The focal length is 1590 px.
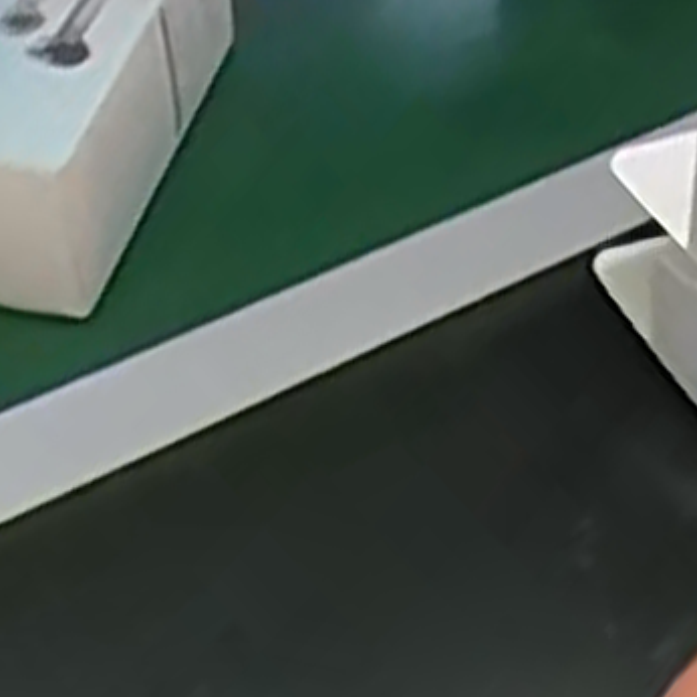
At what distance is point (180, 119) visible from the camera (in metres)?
0.578

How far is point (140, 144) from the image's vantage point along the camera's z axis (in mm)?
551

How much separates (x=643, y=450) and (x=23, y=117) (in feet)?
0.692

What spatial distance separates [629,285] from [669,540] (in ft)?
0.292

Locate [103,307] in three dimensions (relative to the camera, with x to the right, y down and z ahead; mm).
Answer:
(-78, -13, 528)

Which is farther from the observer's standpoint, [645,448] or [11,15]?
[11,15]

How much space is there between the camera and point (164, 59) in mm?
557

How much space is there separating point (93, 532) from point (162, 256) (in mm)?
152

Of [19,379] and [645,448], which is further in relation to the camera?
[19,379]

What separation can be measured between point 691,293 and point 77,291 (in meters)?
0.194

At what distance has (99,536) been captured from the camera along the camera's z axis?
17.35 inches

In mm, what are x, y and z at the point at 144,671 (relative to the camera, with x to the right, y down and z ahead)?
(-53, 84, 415)

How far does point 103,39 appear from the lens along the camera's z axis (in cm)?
52.6

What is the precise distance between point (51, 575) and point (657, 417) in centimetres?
18.3

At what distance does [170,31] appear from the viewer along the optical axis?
1.823ft

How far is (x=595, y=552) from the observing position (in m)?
0.449

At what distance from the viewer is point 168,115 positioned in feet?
1.867

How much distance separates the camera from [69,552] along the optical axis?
0.438 metres

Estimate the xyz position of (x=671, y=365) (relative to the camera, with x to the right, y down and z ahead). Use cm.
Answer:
(9.9, 0.5, 48.2)
